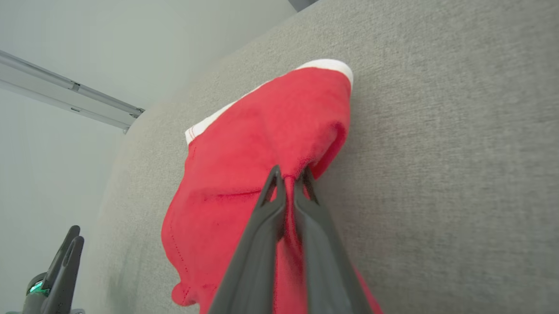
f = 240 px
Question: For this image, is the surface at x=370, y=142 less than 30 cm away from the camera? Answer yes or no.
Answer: yes

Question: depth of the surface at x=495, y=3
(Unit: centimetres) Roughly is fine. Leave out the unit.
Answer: 12

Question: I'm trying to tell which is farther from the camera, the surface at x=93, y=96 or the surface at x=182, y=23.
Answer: surface at x=93, y=96

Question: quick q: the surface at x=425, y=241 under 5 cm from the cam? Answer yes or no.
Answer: no

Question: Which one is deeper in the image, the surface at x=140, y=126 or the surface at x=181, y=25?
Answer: surface at x=181, y=25

